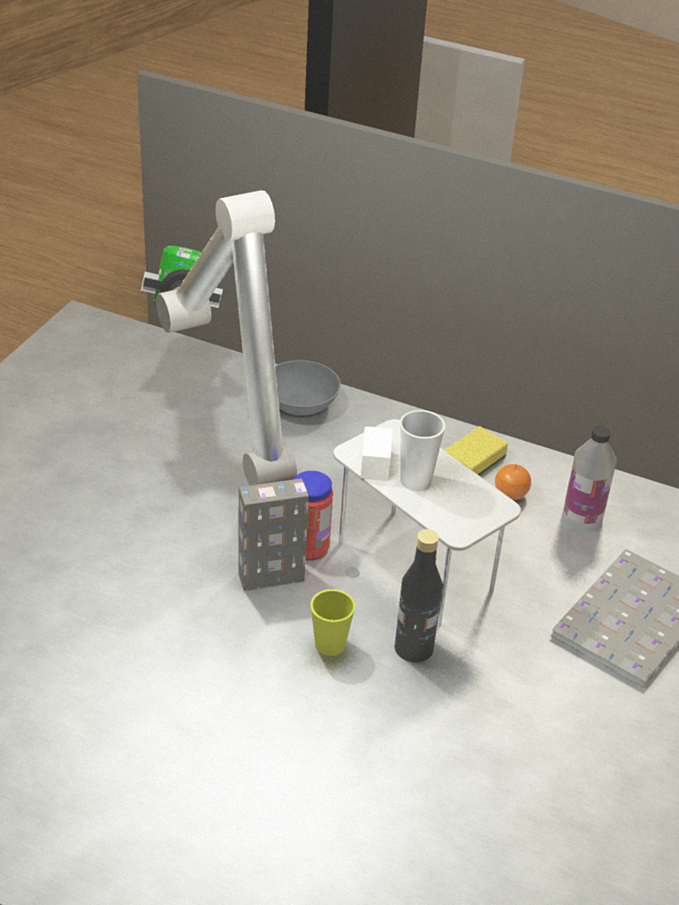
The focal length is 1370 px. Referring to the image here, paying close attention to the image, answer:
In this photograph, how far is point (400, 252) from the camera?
272.9cm

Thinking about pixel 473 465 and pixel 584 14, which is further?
pixel 584 14

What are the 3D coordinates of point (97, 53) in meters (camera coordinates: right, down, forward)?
(-0.914, -1.508, 5.175)

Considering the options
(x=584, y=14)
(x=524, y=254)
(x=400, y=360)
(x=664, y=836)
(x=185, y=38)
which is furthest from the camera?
(x=584, y=14)

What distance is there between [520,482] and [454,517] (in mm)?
317

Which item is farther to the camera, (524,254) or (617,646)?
(524,254)

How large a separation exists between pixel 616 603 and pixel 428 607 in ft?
1.157

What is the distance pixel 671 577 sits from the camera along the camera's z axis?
2206 millimetres

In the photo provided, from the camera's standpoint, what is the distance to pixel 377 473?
208.1 centimetres

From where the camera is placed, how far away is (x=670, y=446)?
2726 millimetres

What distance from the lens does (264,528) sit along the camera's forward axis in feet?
6.817

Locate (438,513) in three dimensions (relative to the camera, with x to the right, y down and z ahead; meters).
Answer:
(0.148, 0.091, 2.037)

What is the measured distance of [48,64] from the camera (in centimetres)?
501.4

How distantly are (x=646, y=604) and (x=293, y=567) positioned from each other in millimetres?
558

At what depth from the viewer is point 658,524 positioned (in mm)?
2324

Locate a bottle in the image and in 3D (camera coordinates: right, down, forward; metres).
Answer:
(419,602), at (0.115, 0.216, 1.974)

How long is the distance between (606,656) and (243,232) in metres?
0.832

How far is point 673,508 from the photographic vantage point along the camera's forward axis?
2.358 metres
